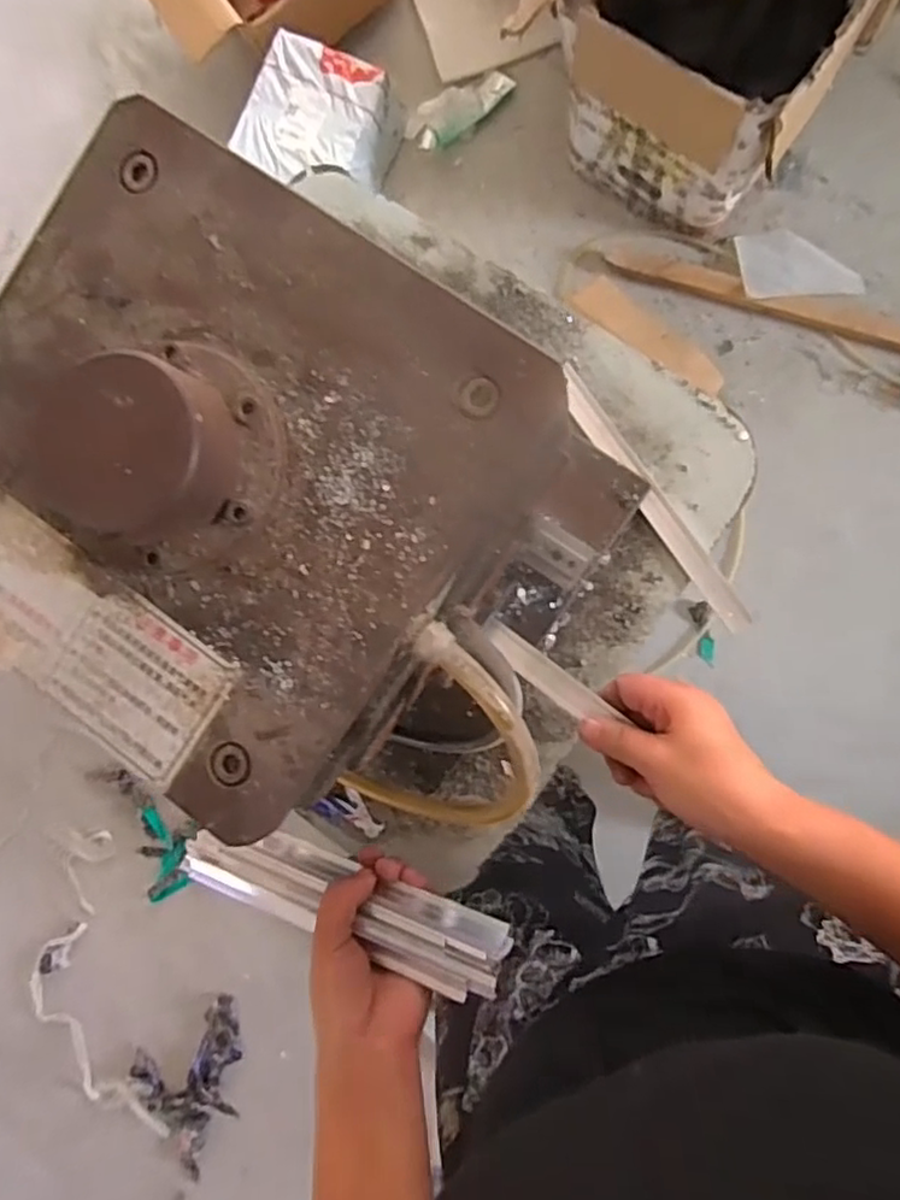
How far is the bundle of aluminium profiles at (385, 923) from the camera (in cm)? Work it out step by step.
Edge pixels: (185, 842), (498, 969)
Physical span ≈ 22.2 cm
Span in pixels = √((498 - 185)² + (969 - 842)²) = 338 px
Focal length ≈ 760 px
Distance from the camera = focal length · physical span / span in pixels = 760 · 22.2 / 338 = 49.9 cm
